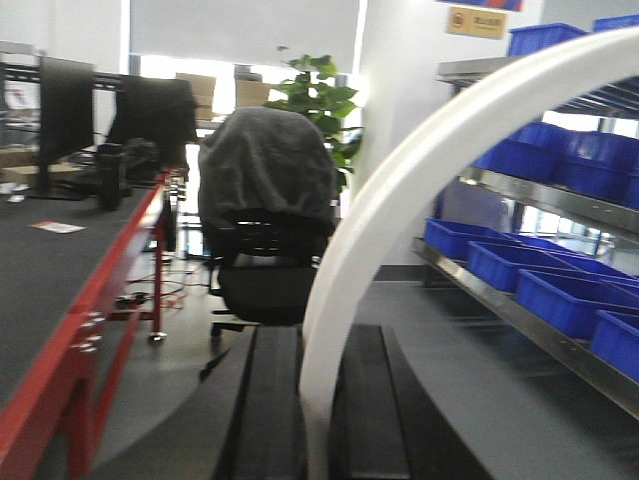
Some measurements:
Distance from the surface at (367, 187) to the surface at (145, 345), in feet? I'd say 7.9 ft.
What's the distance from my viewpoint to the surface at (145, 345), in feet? That's 7.6 ft.
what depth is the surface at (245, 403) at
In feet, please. Roughly 0.3 ft.
